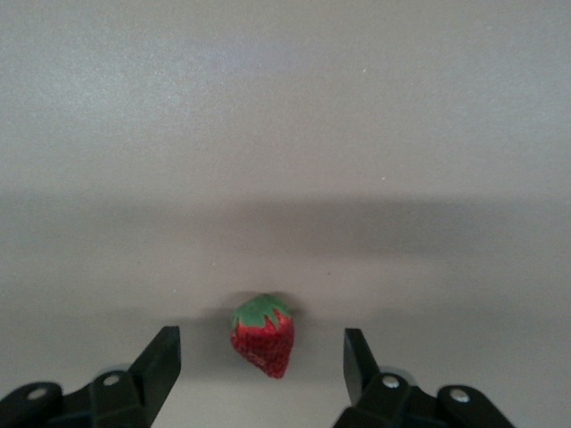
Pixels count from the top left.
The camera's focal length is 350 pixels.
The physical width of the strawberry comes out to 3.1 cm.
